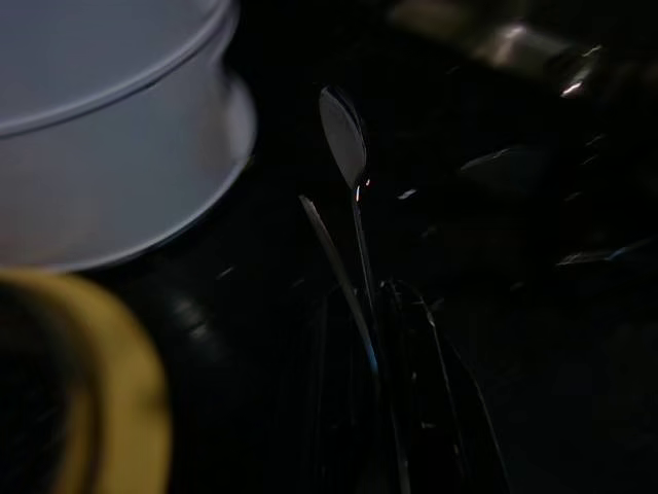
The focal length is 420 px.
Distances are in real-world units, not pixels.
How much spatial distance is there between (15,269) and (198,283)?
9.3 centimetres

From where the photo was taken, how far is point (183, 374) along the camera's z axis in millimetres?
214

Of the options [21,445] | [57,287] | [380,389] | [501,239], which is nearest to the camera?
[380,389]

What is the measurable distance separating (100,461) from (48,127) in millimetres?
137

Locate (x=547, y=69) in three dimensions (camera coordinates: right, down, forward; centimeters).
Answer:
(18.6, -14.9, 35.9)

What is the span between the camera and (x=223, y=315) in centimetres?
23.2

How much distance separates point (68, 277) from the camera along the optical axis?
225 mm

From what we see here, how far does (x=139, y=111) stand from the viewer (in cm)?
19.6

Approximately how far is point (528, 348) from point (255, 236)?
169 millimetres

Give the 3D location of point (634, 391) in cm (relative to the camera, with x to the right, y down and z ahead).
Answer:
(15.4, 7.6, 21.1)

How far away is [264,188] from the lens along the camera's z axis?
28.1 centimetres

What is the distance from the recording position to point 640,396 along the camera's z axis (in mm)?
210

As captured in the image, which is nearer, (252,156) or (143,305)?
(143,305)

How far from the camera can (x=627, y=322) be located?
0.758 feet

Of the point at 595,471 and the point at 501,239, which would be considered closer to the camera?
the point at 595,471

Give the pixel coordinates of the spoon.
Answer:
[343,134]

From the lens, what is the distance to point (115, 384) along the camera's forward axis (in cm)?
18.5

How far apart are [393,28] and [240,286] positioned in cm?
29.1
